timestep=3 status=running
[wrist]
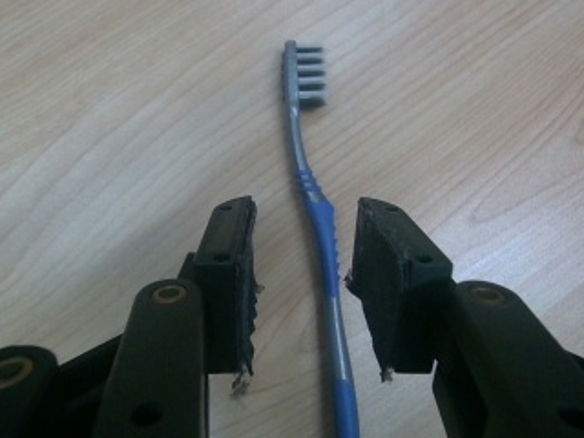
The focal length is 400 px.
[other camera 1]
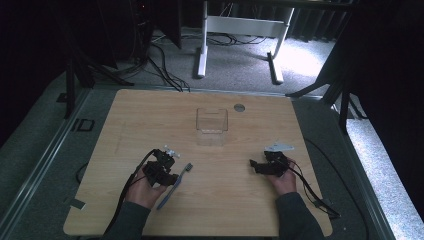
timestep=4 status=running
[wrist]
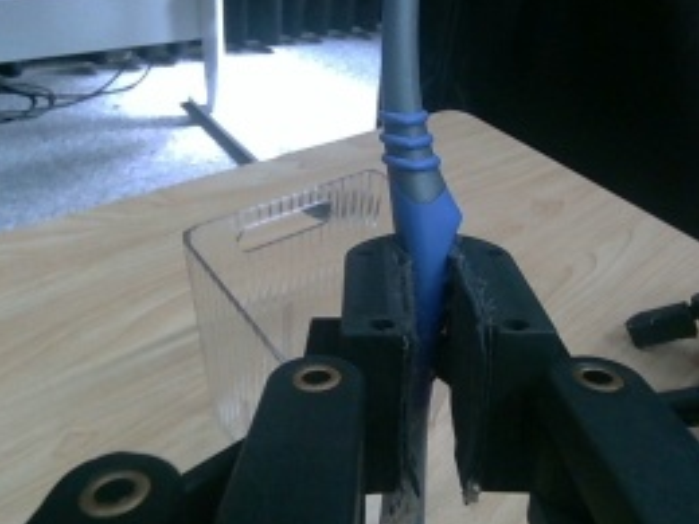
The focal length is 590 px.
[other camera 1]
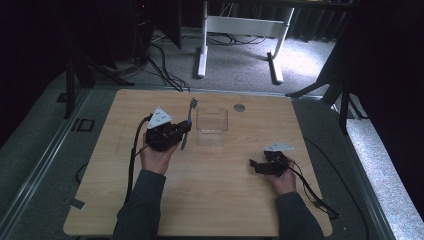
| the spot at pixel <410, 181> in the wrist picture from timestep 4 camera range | 0.098 metres |
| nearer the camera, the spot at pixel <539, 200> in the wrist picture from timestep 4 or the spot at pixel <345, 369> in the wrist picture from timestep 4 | The spot at pixel <345, 369> in the wrist picture from timestep 4 |
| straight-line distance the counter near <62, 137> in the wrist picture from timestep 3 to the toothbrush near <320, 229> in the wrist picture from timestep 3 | 0.116 metres |
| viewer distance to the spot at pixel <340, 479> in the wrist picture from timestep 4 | 0.056 metres |
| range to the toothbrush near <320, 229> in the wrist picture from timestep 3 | 0.160 metres |
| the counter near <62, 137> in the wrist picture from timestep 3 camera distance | 0.163 metres |
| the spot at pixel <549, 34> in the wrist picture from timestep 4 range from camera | 1.423 metres |
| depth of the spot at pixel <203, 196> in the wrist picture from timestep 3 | 0.164 metres |
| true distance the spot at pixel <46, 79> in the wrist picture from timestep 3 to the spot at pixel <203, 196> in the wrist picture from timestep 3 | 0.087 metres |
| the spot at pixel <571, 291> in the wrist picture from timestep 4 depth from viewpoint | 0.433 metres |
